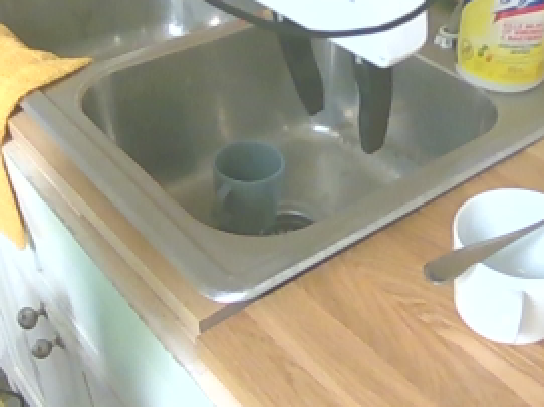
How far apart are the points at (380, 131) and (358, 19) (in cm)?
11.2
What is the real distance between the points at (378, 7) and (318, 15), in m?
0.08
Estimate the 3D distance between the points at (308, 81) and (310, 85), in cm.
0.5
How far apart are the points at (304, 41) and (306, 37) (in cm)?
0.4
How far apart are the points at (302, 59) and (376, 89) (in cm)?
9.7
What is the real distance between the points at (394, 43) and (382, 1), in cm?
3.0
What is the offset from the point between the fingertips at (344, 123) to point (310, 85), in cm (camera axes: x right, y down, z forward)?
-2.8, -3.3, 1.6
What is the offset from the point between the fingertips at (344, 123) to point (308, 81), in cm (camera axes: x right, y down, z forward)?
-3.0, -3.6, 1.3
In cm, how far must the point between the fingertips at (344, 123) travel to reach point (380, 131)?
5.0
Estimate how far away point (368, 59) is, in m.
0.55
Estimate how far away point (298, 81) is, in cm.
66.8
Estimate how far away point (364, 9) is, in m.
0.52
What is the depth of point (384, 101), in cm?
59.4
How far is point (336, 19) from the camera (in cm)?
55.2
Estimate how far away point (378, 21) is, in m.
0.50
